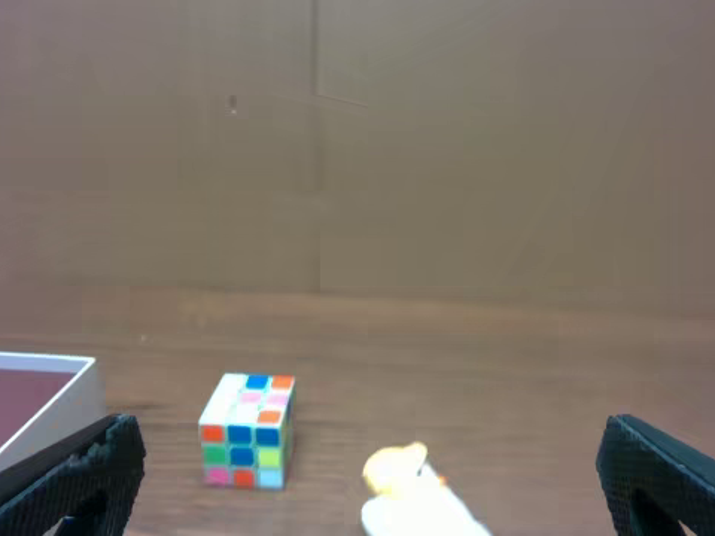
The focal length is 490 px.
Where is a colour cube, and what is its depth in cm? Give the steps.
Position in the image: (246, 414)
Opposite edges: (243, 488), (247, 376)
Apparent span = sqrt((247 - 243)^2 + (488 - 376)^2) = 112 px
True span ≈ 8.0 cm
Depth = focal length * true span / apparent span = 490 * 8.0 / 112 = 35.0 cm
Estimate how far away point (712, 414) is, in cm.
43.6
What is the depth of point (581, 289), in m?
0.62
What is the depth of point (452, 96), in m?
0.56
